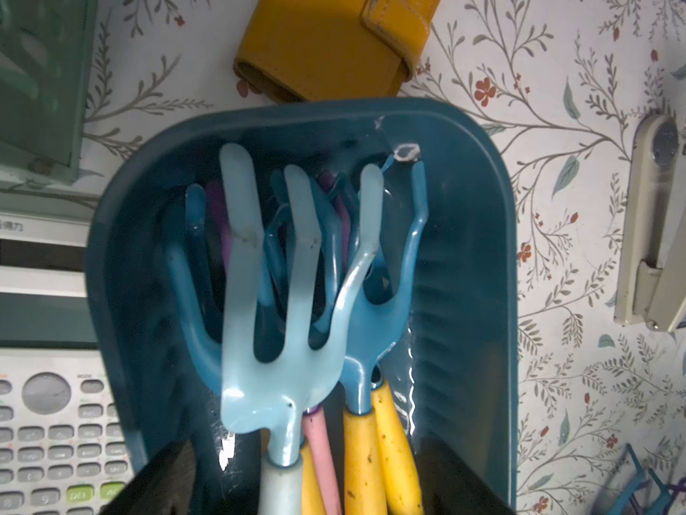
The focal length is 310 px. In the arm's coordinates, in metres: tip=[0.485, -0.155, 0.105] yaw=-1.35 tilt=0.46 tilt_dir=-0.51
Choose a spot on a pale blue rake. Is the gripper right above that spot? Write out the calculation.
Pale blue rake: pixel (300, 312)
Going straight down, the gripper lands at: (278, 408)
Offset right in the image ≈ 0.010 m
Offset up in the image ≈ 0.035 m
Image right, in the arm's axes = (cos(yaw), sin(yaw)) = (cos(-1.35), sin(-1.35)) = (0.219, -0.976)
Image up, in the arm's axes = (-sin(yaw), cos(yaw)) = (0.976, 0.219)
Move = offset right × image right + offset up × image up = 0.010 × (0.219, -0.976) + 0.035 × (0.976, 0.219) = (0.036, -0.002) m
Goal = tip + move = (0.485, -0.155) + (0.036, -0.002) = (0.521, -0.157) m
Length of the move = √(0.036² + (-0.002)²) = 0.036 m
Lined up (within 0.02 m)? 0.036 ≥ 0.02, so no
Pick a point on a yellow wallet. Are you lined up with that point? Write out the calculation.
Yellow wallet: pixel (319, 48)
Going straight down, the gripper lands at: (278, 408)
Offset right in the image ≈ 0.031 m
Offset up in the image ≈ 0.142 m
Image right, in the arm's axes = (cos(yaw), sin(yaw)) = (cos(-1.35), sin(-1.35)) = (0.219, -0.976)
Image up, in the arm's axes = (-sin(yaw), cos(yaw)) = (0.976, 0.219)
Move = offset right × image right + offset up × image up = 0.031 × (0.219, -0.976) + 0.142 × (0.976, 0.219) = (0.145, 0.001) m
Goal = tip + move = (0.485, -0.155) + (0.145, 0.001) = (0.630, -0.154) m
Length of the move = √(0.145² + 0.001²) = 0.145 m
Lined up (within 0.02 m)? 0.145 ≥ 0.02, so no
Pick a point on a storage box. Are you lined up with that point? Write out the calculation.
Storage box: pixel (483, 241)
Going straight down, the gripper lands at: (278, 408)
Offset right in the image ≈ 0.101 m
Offset up in the image ≈ 0.059 m
Image right, in the arm's axes = (cos(yaw), sin(yaw)) = (cos(-1.35), sin(-1.35)) = (0.219, -0.976)
Image up, in the arm's axes = (-sin(yaw), cos(yaw)) = (0.976, 0.219)
Move = offset right × image right + offset up × image up = 0.101 × (0.219, -0.976) + 0.059 × (0.976, 0.219) = (0.080, -0.086) m
Goal = tip + move = (0.485, -0.155) + (0.080, -0.086) = (0.565, -0.241) m
Length of the move = √(0.080² + (-0.086)²) = 0.117 m
Lined up (within 0.02 m)? 0.117 ≥ 0.02, so no
